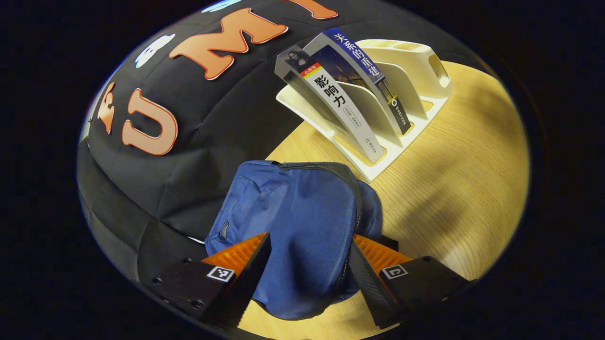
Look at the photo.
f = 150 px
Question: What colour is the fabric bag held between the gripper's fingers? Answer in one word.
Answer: Blue

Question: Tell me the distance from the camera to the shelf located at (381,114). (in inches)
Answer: About 7.3 inches from the camera.

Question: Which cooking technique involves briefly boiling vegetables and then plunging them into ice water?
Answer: Blanching

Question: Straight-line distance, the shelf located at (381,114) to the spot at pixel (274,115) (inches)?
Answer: Best guess: 18.3 inches.

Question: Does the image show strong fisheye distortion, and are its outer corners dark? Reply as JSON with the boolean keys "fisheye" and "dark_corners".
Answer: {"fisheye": true, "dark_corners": true}

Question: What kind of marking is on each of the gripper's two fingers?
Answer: Each finger has a small square black-and-white fiducial marker on it.

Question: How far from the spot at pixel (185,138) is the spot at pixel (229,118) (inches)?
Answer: It comes to 8.3 inches.

